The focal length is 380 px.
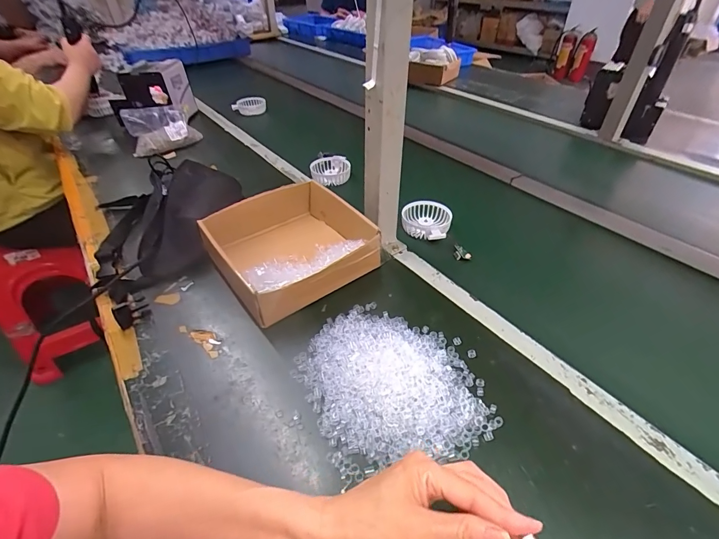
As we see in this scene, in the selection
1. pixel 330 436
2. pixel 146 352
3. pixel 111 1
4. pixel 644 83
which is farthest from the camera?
pixel 111 1

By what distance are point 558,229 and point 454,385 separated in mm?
471

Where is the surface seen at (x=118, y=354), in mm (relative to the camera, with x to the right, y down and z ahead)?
(-307, 108, 484)

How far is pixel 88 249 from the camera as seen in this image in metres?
0.658

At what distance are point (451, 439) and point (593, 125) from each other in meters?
1.061

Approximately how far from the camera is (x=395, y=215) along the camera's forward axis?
61.3 centimetres

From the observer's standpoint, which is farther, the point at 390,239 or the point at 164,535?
the point at 390,239

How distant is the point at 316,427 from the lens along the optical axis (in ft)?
1.313

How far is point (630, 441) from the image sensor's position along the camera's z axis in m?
0.374

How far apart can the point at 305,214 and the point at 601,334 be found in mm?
631

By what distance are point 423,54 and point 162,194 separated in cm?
118.0

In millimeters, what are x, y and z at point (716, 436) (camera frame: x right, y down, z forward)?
(633, 297, 674)

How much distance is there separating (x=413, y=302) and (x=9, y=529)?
424mm

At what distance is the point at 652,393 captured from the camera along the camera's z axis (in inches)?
28.93

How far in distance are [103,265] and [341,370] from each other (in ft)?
1.388

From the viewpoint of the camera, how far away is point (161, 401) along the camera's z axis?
1.399ft

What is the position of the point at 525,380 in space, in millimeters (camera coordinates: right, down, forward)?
(188, 125, 429)

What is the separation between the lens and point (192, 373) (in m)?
0.450

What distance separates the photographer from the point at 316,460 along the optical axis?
37.6 centimetres

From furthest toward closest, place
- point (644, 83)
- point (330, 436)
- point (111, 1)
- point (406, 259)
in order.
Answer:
point (111, 1), point (644, 83), point (406, 259), point (330, 436)

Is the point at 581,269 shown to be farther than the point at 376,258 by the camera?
Yes

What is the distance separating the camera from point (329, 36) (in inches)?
78.43

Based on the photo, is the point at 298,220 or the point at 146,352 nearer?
the point at 146,352
